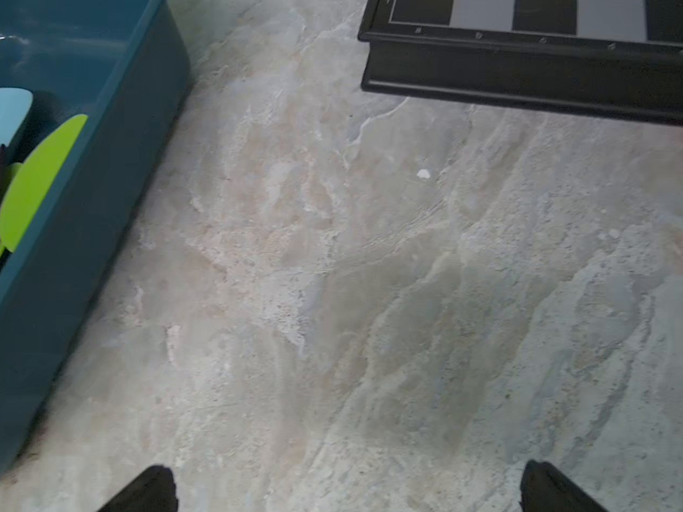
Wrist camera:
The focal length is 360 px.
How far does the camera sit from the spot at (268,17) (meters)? Approximately 0.319 m
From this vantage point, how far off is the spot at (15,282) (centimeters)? Approximately 16.1 cm
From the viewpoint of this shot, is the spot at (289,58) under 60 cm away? Yes
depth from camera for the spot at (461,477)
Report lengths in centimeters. Approximately 17.8 cm
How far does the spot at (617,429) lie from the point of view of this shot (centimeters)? Approximately 18.2 cm
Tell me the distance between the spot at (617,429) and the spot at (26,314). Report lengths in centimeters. Approximately 29.9 cm
